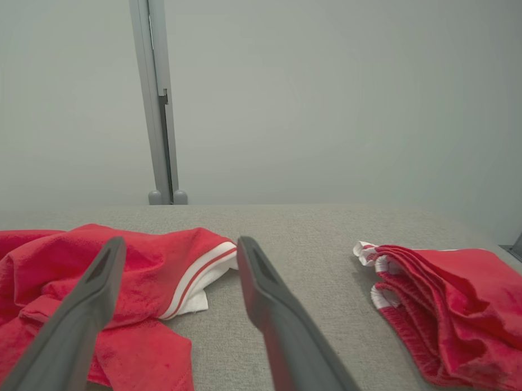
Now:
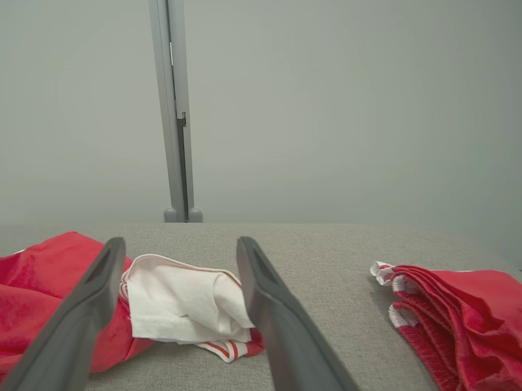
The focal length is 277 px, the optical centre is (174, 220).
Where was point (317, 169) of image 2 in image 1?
[303, 149]
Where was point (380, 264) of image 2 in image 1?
[363, 244]
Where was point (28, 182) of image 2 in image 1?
[5, 166]
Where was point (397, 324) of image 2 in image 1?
[379, 305]
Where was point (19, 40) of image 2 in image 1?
out of view
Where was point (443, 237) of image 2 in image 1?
[427, 216]
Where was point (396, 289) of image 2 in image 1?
[378, 269]
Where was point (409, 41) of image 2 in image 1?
[397, 13]
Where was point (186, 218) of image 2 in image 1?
[171, 200]
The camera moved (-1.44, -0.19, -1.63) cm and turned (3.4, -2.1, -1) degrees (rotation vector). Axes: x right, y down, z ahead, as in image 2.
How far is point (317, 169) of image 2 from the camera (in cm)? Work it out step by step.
Match in image 1: (303, 149)
Lens distortion: small
With the camera's turn undone = (303, 149) rotated by (-3.4, 2.1, 1) degrees = (315, 168)
Shift in x = 315 − 317 = -2 px, too small to triangulate
Depth by eye ≈ 68.8 cm
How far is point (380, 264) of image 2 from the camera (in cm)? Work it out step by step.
Match in image 1: (363, 244)
Lens distortion: small
With the camera's turn undone = (363, 244) rotated by (-3.4, 2.1, 1) degrees = (379, 265)
Shift in x = 379 − 380 = -1 px, too small to triangulate
Depth by eye ≈ 29.7 cm
